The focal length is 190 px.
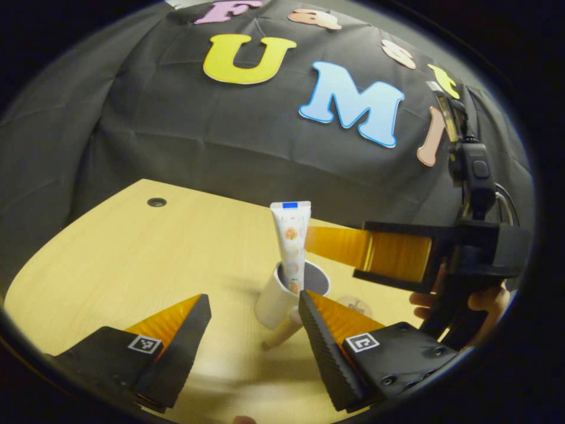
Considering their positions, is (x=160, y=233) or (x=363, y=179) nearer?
(x=160, y=233)

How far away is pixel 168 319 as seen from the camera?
8.2 cm

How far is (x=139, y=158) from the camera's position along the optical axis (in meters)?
0.560

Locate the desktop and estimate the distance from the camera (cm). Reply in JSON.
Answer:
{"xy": [127, 259], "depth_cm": 27.4}

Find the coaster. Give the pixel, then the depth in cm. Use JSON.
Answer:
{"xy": [357, 306], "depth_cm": 36.5}

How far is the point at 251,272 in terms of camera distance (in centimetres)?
38.2

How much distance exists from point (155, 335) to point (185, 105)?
71.2 cm

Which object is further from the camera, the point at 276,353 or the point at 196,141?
the point at 196,141

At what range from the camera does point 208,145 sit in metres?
0.580

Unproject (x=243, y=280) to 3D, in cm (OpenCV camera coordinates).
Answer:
(-7.6, 15.8, 35.2)

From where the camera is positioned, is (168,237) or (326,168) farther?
(326,168)

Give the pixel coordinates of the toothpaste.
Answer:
[292,244]

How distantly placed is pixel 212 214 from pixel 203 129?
0.339 meters

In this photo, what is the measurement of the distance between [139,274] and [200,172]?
0.474m

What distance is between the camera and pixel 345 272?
1.582ft

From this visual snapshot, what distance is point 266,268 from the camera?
0.415 meters

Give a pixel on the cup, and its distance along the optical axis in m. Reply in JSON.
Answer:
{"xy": [285, 294], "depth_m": 0.228}

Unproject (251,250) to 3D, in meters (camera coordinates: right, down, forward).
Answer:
(-0.076, 0.110, 0.457)

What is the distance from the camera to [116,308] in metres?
0.171

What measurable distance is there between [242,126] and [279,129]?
126 mm

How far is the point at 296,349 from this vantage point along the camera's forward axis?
237 millimetres
